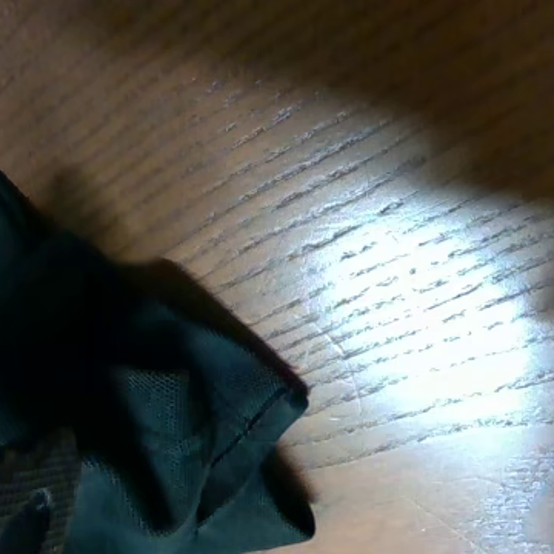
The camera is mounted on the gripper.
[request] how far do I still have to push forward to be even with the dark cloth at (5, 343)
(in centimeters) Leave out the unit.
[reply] 2.3
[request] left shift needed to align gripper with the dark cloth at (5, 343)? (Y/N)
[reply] Y
